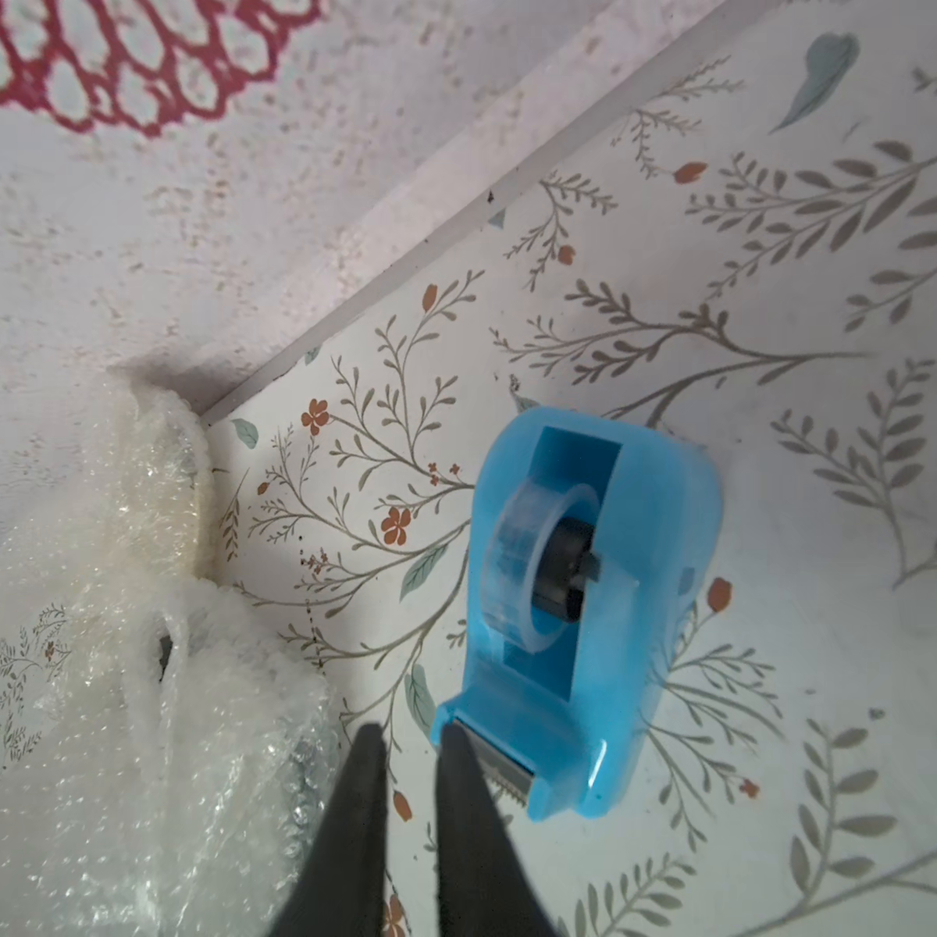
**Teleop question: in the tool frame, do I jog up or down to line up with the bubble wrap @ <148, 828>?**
You'd move down.

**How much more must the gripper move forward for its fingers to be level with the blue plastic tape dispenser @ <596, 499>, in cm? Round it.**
5cm in the pointing direction.

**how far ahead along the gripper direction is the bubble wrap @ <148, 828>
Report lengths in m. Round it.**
Something like 0.04m.

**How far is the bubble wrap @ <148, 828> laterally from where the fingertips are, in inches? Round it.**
4in to the left, roughly.

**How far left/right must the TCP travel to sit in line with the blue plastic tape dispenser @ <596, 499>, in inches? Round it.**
Looks like 2in to the right.

